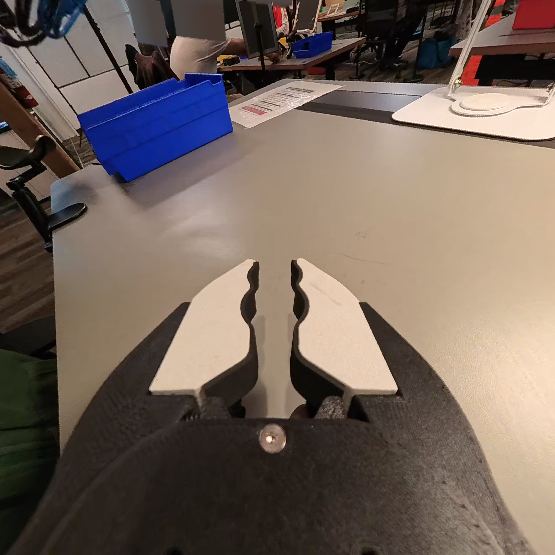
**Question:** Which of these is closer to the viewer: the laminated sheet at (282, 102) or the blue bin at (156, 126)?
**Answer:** the blue bin

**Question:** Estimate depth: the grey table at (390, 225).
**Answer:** 25.1 centimetres

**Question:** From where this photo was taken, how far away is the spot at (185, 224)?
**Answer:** 33.6 centimetres

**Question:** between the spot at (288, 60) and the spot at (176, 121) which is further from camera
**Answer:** the spot at (288, 60)

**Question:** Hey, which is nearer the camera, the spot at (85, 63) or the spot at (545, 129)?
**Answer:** the spot at (545, 129)

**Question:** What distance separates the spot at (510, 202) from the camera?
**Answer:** 23.7 centimetres

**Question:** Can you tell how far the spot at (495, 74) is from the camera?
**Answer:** 118.1 centimetres

